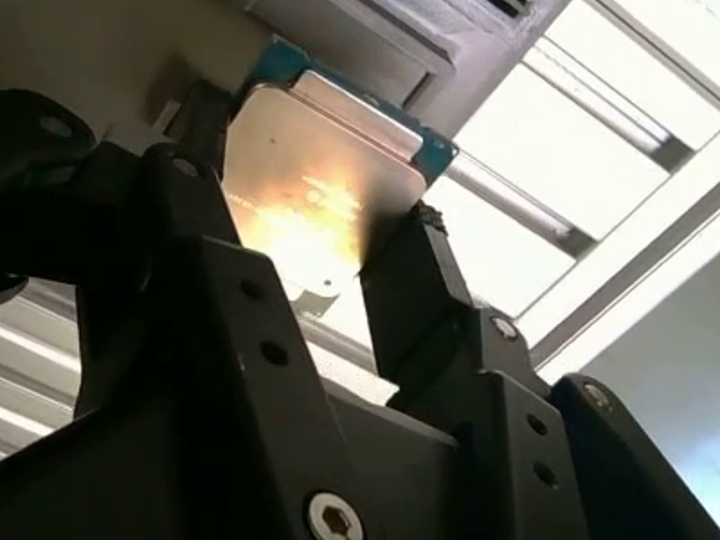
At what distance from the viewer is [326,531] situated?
0.205 feet

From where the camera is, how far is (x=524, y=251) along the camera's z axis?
242mm

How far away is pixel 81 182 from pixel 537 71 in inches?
5.63

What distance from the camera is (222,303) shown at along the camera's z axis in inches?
3.17

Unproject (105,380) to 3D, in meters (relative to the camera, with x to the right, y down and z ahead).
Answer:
(-0.033, 0.015, 0.092)

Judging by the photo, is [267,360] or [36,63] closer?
[267,360]

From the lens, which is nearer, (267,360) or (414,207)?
(267,360)

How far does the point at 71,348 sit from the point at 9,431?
0.053 m

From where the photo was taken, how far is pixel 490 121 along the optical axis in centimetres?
21.3

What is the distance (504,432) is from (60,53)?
0.153 m

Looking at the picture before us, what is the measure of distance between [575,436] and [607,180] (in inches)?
5.31

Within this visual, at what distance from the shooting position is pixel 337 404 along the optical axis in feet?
0.290

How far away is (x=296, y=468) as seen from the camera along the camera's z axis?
66mm

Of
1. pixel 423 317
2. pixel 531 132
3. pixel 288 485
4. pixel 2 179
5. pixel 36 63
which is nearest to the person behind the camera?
pixel 288 485

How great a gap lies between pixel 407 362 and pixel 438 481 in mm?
46

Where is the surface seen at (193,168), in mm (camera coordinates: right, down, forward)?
(-27, -16, 111)

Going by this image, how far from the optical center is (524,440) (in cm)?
9.2

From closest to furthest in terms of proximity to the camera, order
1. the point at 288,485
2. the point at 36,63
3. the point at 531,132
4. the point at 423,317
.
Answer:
the point at 288,485
the point at 423,317
the point at 36,63
the point at 531,132

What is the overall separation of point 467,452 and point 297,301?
72 mm

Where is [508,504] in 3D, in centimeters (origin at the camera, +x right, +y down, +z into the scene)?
(1.6, 2.5, 8.1)

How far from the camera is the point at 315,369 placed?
3.18 inches

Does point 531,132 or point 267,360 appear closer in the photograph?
point 267,360

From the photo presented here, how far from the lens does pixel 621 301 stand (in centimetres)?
25.6
